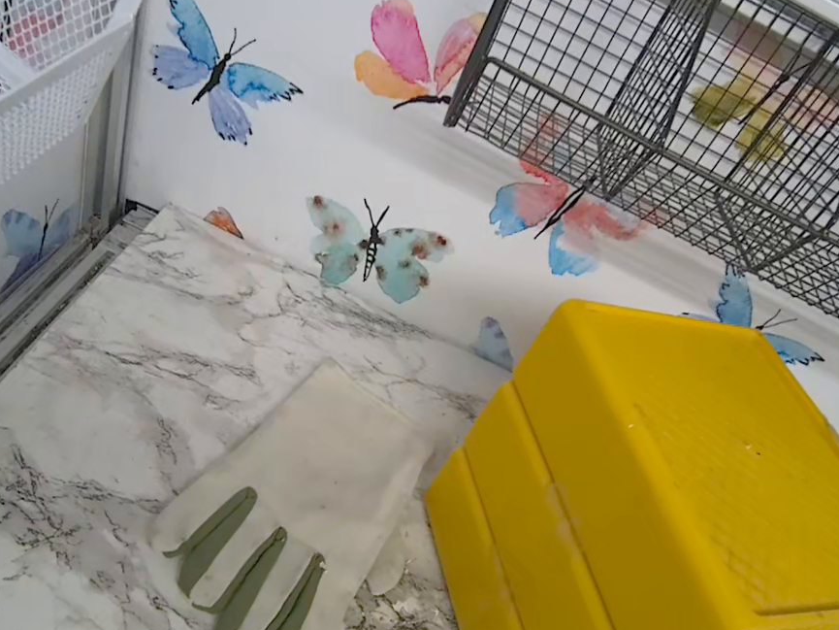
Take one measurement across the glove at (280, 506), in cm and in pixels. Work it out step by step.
Actual span ≈ 13.8 cm
Edges: (219, 459), (367, 574)
Span in the image = √((367 - 219)² + (574 - 459)²) = 187 px
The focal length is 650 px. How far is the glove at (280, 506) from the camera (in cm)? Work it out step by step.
Distance from the camera = focal length × actual span / span in the image = 650 × 13.8 / 187 = 48.0 cm
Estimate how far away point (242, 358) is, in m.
0.589
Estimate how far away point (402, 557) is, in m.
0.515
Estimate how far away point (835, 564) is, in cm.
33.9
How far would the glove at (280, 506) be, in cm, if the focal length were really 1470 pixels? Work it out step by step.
Distance from the camera = focal length × actual span / span in the image = 1470 × 13.8 / 187 = 108.5 cm
